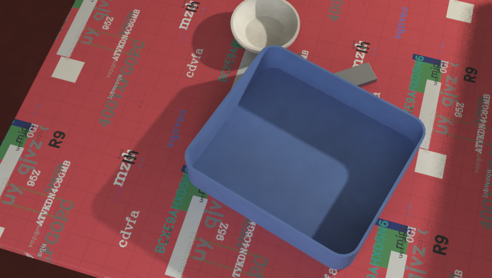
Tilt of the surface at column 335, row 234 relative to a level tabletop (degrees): 0
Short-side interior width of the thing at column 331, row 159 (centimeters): 26.5
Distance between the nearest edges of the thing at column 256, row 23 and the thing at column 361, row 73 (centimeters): 9.1
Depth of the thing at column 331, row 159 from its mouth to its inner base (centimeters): 6.5
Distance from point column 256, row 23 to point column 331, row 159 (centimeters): 30.5
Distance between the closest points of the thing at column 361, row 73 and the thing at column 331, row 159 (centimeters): 1.1
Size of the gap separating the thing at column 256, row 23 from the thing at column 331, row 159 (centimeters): 1.0
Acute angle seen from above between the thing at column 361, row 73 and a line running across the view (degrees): 20
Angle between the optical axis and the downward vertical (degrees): 26
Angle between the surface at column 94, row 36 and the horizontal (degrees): 0
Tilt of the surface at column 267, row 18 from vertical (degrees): 88
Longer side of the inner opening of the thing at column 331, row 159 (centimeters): 30.1
